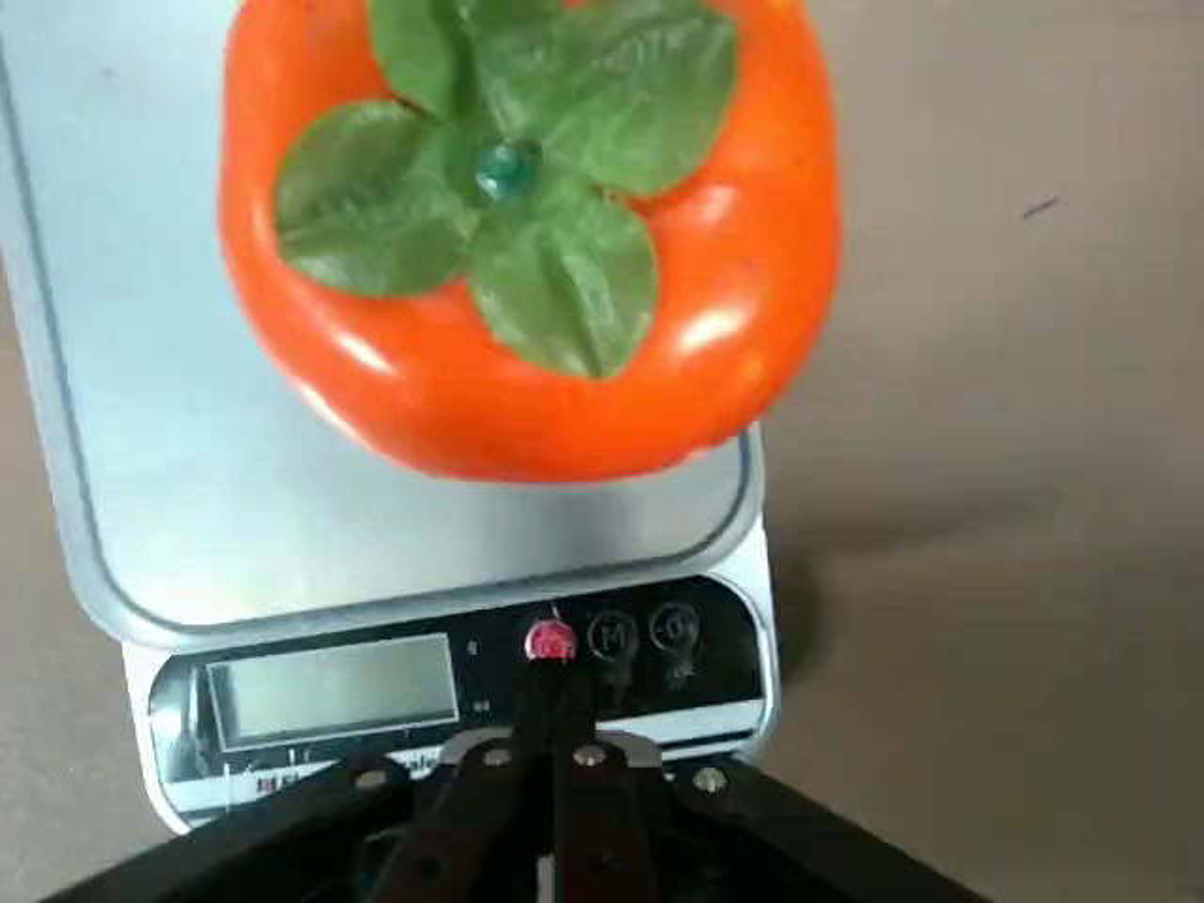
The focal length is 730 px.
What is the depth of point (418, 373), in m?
0.087
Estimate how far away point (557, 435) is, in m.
0.092
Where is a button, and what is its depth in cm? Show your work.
Pixel: (550, 642)
Edges: (525, 639), (576, 639)
Size in the image = 576 - 525 = 51 px
Real size: about 1.2 cm
Distance = focal length * real size / size in the image = 730 * 1.2 / 51 = 17.2 cm
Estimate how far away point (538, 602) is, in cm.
17.0
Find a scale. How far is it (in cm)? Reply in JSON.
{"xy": [303, 454], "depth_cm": 14.7}
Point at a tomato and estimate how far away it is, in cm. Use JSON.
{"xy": [537, 247], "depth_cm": 8.2}
